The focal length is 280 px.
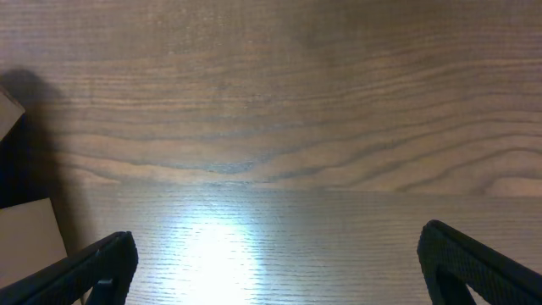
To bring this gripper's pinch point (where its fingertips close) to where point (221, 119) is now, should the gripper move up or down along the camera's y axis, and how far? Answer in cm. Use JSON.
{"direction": "up", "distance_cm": 6.7}

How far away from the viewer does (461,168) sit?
0.828 feet

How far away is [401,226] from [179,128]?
0.784 ft

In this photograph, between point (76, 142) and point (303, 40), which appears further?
point (76, 142)

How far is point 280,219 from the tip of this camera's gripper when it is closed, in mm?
184

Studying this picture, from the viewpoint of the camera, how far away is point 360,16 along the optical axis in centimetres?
25.1

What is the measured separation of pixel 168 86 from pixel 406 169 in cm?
24.6

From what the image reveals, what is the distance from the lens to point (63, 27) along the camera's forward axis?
11.15 inches

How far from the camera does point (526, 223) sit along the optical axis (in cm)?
25.0

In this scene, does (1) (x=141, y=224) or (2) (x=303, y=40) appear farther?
(1) (x=141, y=224)

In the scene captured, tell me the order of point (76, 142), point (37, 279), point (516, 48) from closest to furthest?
point (37, 279) → point (516, 48) → point (76, 142)

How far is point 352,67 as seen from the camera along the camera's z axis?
0.256m

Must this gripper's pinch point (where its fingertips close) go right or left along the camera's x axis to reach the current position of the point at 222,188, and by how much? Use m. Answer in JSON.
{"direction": "left", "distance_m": 0.047}

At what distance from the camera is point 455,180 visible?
0.254m

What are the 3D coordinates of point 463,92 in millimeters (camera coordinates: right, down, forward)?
(177, -53, 247)

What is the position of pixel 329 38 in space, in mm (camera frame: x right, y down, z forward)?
(56, -105, 256)

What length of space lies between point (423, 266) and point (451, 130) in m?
0.206

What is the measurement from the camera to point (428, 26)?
0.245 m

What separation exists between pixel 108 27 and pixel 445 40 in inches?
12.80

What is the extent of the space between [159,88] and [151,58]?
31 mm

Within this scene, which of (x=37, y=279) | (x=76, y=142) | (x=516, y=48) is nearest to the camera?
(x=37, y=279)

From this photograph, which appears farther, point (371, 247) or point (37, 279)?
point (371, 247)

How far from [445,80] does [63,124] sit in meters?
0.386

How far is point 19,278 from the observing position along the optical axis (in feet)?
0.839

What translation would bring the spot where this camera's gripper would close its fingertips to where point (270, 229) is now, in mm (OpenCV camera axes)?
(2, 44, 183)

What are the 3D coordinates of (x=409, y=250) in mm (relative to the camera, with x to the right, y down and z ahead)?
(137, 96, 264)

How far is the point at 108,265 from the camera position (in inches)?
3.13
